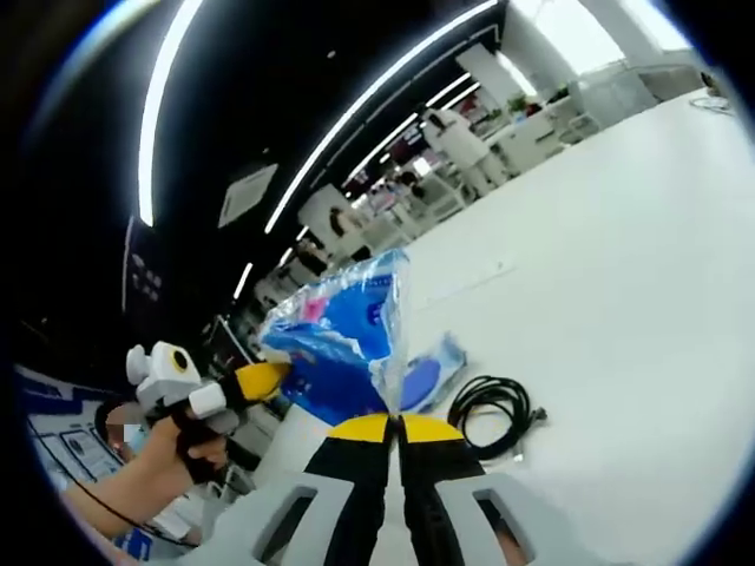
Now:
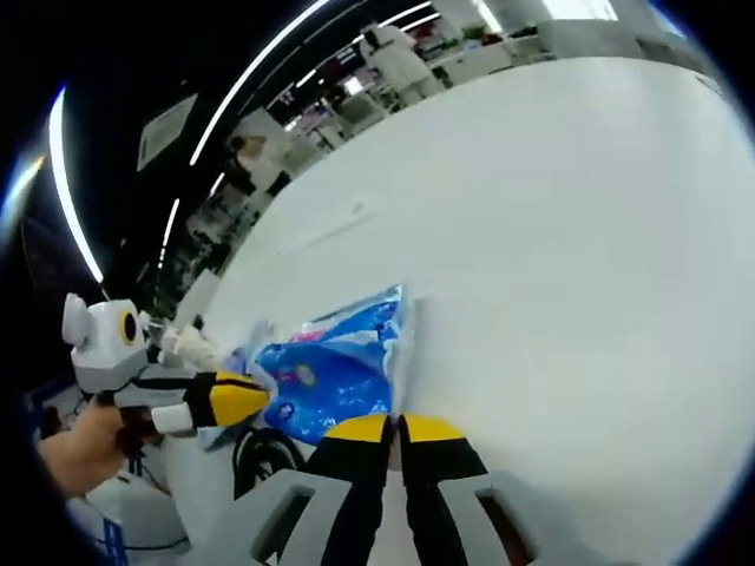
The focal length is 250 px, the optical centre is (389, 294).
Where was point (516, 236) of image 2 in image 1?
[592, 268]
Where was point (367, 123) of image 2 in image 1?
[442, 203]
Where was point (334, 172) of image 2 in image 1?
[449, 246]
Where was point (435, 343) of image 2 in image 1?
[570, 314]
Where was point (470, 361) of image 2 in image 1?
[586, 315]
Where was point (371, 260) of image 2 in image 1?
[521, 292]
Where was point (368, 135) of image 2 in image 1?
[466, 216]
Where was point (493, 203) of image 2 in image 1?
[579, 256]
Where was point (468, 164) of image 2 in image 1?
[560, 237]
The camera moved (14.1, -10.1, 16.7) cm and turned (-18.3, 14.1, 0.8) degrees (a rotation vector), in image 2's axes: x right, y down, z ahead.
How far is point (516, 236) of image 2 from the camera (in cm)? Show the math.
In image 1: (592, 268)
Lens distortion: too large to triangulate
Depth by eye: about 15.3 cm
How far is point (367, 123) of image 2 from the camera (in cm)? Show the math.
In image 1: (442, 203)
Lens distortion: too large to triangulate
Depth by eye: about 203.8 cm
